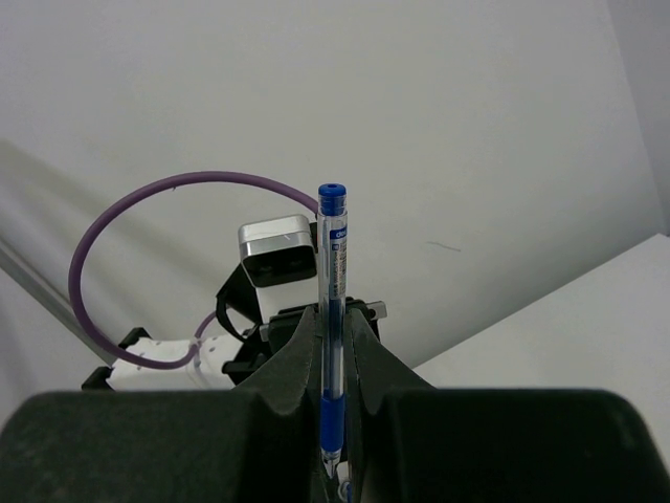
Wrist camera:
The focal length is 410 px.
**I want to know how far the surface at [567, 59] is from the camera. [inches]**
28.5 in

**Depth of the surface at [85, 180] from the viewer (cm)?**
72.7 cm

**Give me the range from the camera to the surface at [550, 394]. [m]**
0.035 m

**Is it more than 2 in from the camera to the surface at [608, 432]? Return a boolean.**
false

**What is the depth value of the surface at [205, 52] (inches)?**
26.1 in

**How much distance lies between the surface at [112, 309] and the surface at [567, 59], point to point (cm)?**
99.0 cm

